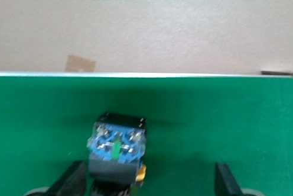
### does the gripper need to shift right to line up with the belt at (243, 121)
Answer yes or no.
Yes

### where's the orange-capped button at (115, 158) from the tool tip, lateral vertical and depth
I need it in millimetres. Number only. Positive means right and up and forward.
(-19, +21, -30)

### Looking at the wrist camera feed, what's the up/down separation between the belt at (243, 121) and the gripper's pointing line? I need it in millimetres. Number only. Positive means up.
+31

